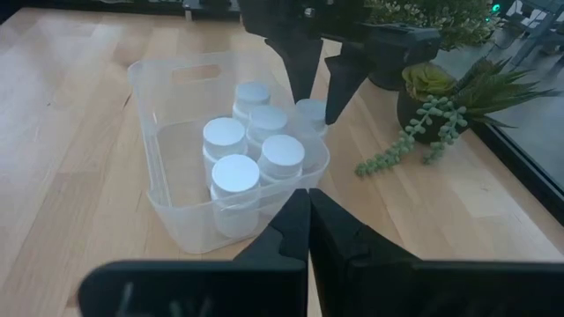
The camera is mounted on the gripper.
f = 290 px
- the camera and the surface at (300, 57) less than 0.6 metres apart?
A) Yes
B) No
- A
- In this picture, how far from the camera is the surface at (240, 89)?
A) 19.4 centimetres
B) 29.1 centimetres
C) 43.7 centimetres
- B
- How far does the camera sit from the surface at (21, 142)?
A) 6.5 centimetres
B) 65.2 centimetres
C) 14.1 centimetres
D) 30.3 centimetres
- D
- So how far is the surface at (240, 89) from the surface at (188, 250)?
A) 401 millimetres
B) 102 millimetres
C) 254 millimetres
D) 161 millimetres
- D
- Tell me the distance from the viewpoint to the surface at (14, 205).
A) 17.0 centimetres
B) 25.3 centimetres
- B
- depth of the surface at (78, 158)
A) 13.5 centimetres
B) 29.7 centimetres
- B
